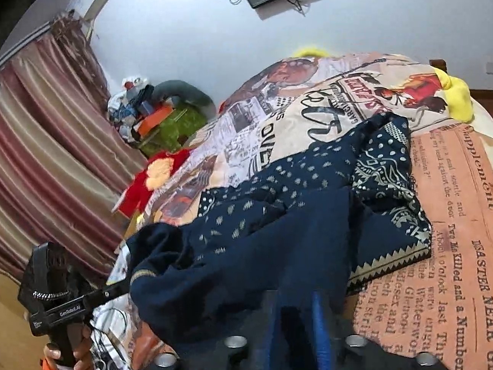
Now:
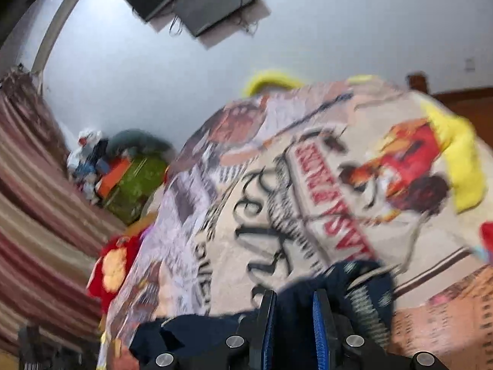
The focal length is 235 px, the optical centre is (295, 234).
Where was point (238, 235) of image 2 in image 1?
[303, 114]
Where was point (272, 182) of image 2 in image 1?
[328, 92]
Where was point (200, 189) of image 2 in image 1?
[259, 110]
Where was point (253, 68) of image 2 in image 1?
[300, 43]
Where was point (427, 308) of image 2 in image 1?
[430, 134]
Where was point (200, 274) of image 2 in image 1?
[262, 146]
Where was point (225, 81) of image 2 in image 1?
[273, 50]
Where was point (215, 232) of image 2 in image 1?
[284, 114]
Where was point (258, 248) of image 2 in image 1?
[317, 121]
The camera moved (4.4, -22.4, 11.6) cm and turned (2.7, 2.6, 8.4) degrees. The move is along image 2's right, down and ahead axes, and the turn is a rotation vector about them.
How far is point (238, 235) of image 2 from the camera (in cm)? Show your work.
Same point in image 1: (303, 114)
Lens distortion: too large to triangulate
Estimated depth ≈ 32.5 cm
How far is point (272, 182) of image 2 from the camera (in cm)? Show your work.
Same point in image 1: (328, 92)
Lens distortion: too large to triangulate
Estimated depth ≈ 35.1 cm
